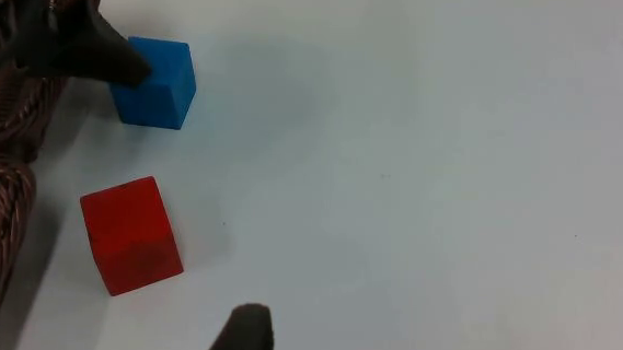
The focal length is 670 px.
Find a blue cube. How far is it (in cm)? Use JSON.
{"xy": [158, 104], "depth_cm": 50.4}
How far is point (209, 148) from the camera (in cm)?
51.0
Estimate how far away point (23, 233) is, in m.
0.398
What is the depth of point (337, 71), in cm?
56.3
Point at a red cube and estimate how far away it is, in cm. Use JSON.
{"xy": [131, 240], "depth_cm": 39.8}
